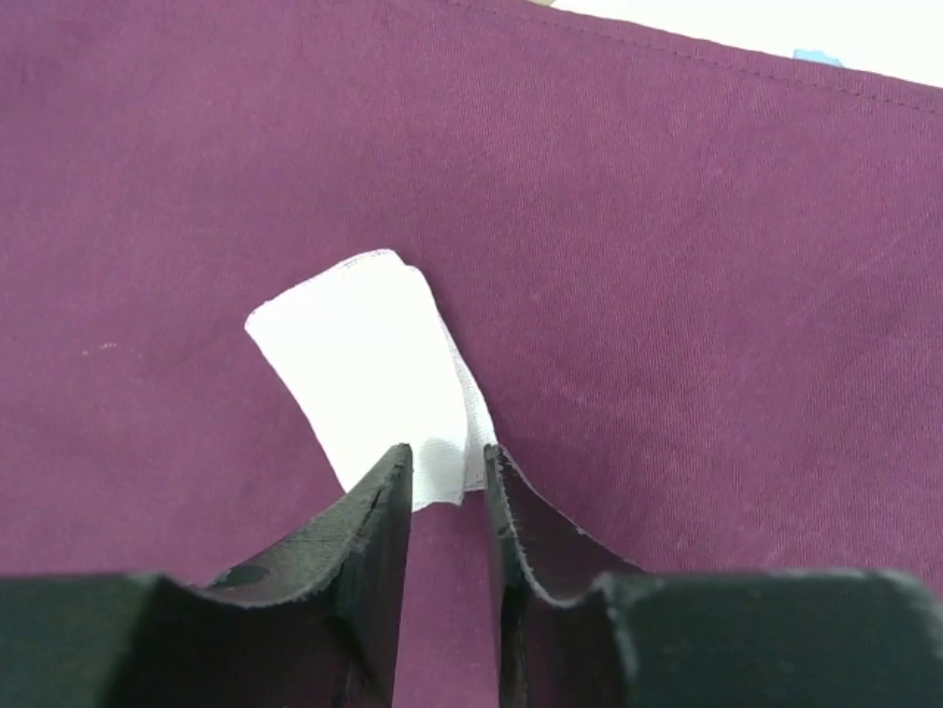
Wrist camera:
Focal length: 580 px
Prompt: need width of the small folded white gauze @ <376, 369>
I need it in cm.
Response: Somewhere near 4.9 cm.

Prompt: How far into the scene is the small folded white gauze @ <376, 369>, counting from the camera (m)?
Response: Its depth is about 0.160 m.

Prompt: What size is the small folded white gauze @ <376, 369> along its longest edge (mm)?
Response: I'd say 75 mm.

